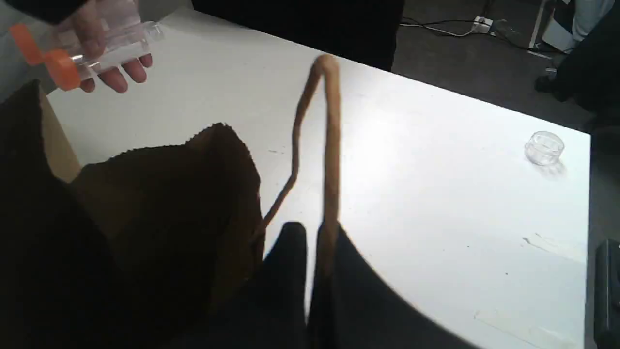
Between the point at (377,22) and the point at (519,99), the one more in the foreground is the point at (377,22).
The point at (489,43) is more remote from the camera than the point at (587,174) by 1.737 m.
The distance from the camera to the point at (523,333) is 0.421 m.
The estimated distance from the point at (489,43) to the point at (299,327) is 2.513 m.
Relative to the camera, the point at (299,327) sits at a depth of 0.068 m.
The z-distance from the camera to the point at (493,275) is 0.465 m.
